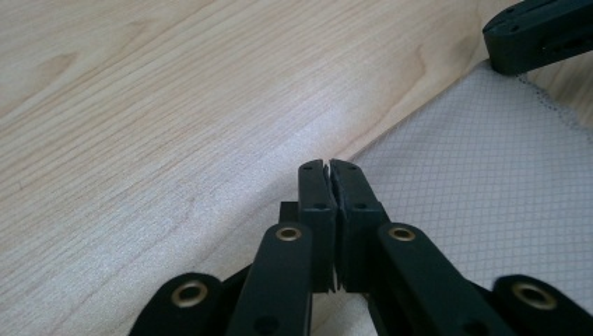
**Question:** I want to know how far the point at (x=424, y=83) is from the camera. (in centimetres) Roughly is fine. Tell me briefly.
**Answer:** The distance between the lens and the point at (x=424, y=83) is 14 centimetres.

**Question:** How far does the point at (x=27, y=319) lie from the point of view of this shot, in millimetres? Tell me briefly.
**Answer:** Looking through the camera, the point at (x=27, y=319) is about 92 millimetres away.

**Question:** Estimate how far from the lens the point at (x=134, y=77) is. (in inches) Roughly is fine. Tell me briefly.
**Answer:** The camera is separated from the point at (x=134, y=77) by 5 inches.

